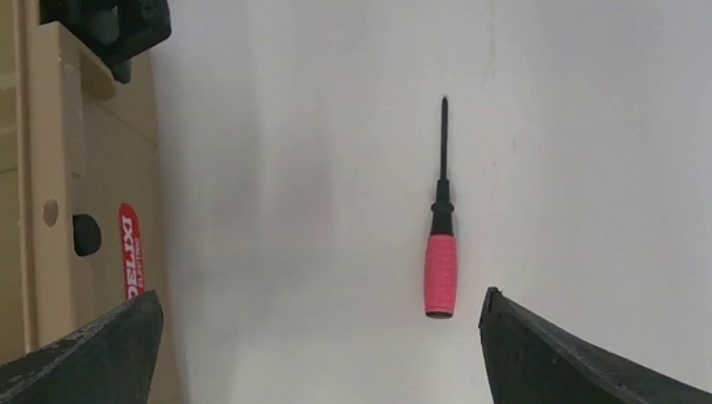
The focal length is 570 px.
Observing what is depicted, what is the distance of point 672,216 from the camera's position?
384 mm

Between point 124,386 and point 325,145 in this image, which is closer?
point 124,386

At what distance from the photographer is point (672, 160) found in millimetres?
393

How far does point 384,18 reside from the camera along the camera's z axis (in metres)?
0.453

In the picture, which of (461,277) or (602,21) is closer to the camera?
(461,277)

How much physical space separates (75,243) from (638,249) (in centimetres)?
34.8

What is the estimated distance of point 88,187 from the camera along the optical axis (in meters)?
0.327

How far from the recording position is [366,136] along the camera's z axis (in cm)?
43.1

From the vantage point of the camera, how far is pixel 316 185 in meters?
0.427

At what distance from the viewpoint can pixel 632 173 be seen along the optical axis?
1.296ft

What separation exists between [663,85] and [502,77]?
4.26 inches

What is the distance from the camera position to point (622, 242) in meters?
0.384

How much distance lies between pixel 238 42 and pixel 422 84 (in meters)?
0.156

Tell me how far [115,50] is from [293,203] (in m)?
0.163

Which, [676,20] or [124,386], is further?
[676,20]

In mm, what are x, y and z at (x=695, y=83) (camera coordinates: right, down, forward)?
(233, -81, 404)

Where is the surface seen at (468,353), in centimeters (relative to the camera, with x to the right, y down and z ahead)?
(7.6, 10.3, 38.1)

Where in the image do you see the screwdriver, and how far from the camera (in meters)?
(439, 272), 0.376 meters
